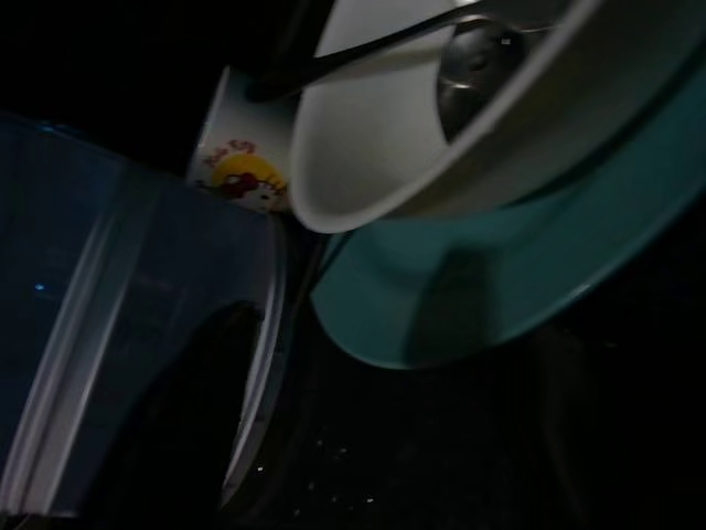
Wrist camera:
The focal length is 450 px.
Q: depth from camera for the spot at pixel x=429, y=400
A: about 148mm
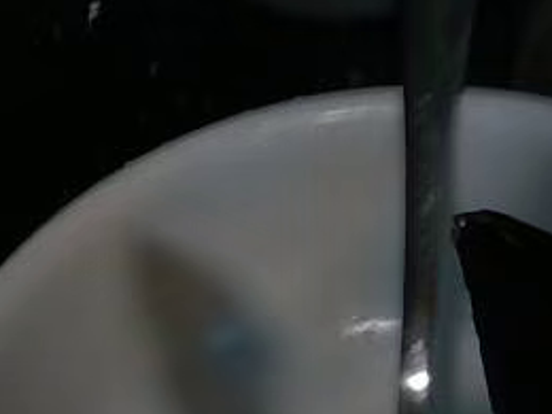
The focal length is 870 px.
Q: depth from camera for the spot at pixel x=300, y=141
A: about 152mm
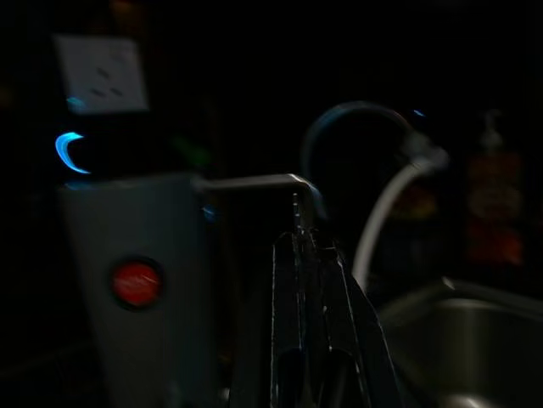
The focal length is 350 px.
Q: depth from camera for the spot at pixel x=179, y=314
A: about 307mm
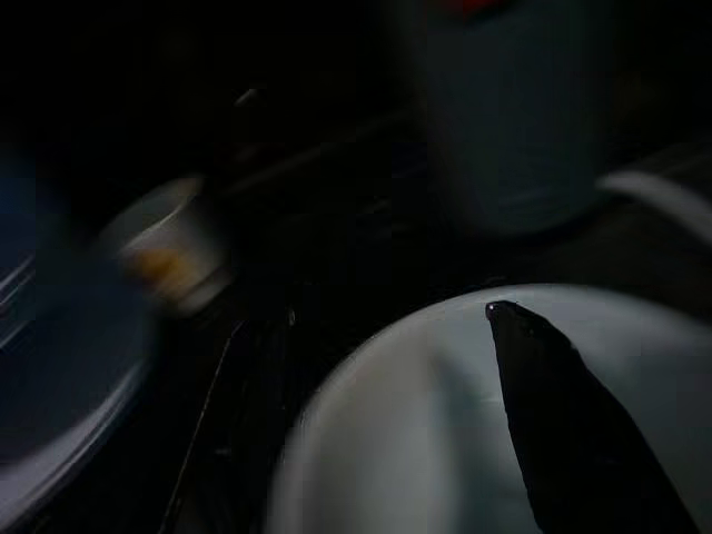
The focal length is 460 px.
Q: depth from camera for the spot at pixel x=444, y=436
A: about 185mm
